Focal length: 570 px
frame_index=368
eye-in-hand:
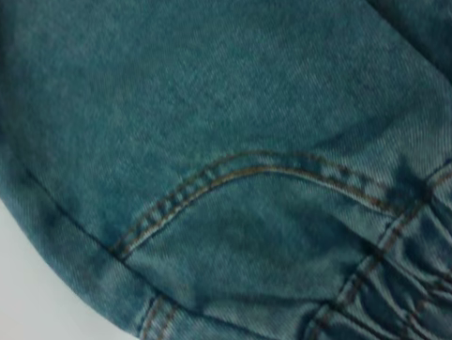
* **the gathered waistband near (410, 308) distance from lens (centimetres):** 28.9
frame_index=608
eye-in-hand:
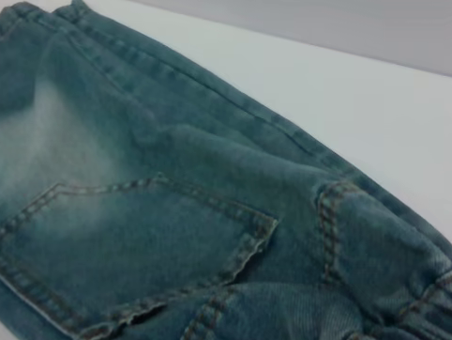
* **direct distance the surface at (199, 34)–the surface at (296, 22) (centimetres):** 8.5
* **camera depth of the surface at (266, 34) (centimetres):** 45.2
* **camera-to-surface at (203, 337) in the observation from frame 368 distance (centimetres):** 32.3
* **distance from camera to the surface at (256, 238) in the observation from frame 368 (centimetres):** 32.3
